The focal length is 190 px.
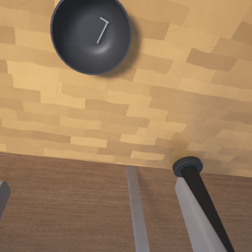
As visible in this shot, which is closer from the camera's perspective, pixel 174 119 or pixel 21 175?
pixel 174 119

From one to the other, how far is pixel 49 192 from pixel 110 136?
1850mm

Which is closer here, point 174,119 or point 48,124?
point 48,124

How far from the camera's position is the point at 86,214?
2398 millimetres

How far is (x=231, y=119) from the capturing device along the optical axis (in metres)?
0.507

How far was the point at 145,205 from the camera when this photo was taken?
236.9 cm

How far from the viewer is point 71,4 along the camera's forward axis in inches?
11.31

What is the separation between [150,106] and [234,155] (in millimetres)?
345

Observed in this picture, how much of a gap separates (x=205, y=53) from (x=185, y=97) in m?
0.101

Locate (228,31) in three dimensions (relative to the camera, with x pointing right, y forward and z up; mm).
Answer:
(187, 362, 174)

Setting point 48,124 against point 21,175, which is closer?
point 48,124

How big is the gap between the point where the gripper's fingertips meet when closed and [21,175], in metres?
2.002

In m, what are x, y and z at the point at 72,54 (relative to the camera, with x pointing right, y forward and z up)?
(-0.097, 0.333, 0.130)

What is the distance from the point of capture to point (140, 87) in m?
0.418

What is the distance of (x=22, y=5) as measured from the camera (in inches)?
11.63

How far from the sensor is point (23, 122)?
446 mm

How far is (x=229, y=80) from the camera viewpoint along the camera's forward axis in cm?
43.1

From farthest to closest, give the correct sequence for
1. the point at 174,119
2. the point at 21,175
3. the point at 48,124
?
the point at 21,175 > the point at 174,119 > the point at 48,124

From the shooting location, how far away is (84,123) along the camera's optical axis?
1.531 feet

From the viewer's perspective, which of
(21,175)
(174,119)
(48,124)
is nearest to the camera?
(48,124)

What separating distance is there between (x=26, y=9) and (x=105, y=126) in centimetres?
28.8

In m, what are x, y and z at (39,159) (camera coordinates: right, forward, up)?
(-0.781, 1.649, -0.303)

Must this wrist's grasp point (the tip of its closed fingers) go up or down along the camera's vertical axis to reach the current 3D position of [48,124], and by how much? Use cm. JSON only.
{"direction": "up", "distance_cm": 3.8}

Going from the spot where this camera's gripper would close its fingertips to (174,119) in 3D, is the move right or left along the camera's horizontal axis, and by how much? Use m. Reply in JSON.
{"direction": "right", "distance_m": 0.141}

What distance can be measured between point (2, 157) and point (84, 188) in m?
0.871

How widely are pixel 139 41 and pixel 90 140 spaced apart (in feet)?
0.912
